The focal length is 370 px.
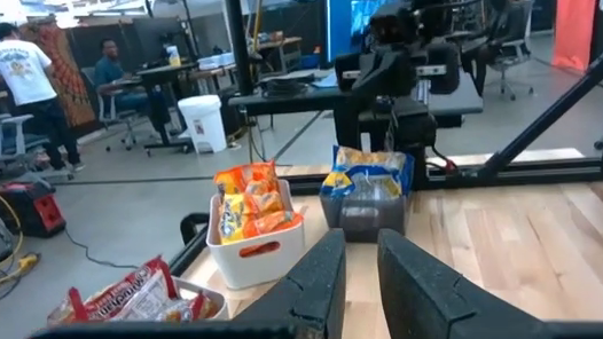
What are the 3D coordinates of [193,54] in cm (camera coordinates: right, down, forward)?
(-128.6, -137.8, 457.8)

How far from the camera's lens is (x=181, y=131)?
4659 mm

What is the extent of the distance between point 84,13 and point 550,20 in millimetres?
5899

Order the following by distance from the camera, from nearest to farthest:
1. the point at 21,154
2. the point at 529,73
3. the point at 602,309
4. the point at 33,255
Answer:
1. the point at 602,309
2. the point at 33,255
3. the point at 21,154
4. the point at 529,73

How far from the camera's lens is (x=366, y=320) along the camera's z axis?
16.93 inches

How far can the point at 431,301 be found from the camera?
0.205 ft

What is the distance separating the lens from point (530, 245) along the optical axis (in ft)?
1.637

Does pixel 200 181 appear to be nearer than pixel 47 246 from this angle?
No

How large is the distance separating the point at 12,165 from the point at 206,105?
6.035 ft

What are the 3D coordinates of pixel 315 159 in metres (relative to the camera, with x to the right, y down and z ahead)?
(0.140, -0.088, 3.446)

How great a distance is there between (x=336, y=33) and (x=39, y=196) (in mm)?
2807

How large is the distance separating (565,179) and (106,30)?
5168 mm

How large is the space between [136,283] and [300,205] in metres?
0.386

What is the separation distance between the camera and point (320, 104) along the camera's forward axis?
3.705 ft

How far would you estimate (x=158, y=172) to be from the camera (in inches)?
154.92

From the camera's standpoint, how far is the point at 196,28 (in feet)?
16.568

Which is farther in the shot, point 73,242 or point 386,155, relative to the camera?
point 73,242

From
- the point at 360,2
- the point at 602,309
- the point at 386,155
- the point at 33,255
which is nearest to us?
the point at 602,309

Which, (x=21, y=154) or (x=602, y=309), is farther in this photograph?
(x=21, y=154)

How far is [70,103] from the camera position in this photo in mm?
4671

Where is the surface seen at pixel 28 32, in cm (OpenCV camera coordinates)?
(-307.7, -154.5, 443.1)

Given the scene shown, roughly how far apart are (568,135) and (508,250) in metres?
3.162

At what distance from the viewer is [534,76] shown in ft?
15.461
